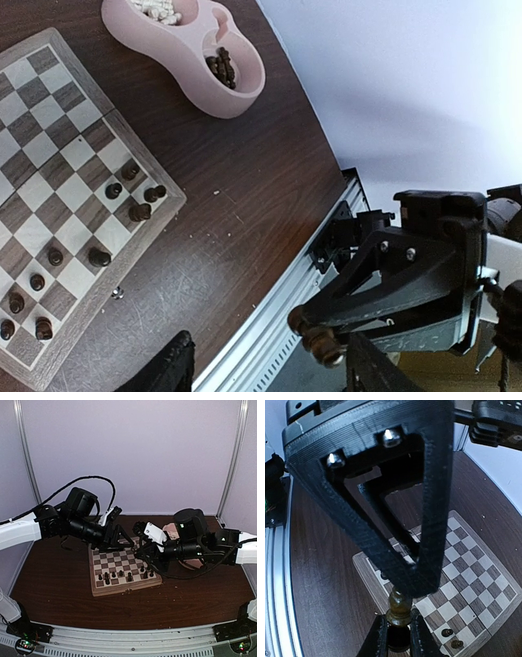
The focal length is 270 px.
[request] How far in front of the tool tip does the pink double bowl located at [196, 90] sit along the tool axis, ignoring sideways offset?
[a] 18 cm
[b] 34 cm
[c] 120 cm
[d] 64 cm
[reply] [b] 34 cm
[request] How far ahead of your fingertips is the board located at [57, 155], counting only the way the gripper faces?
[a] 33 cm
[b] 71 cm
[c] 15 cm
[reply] [c] 15 cm
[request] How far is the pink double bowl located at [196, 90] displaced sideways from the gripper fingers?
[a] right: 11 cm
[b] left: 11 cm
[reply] [b] left: 11 cm
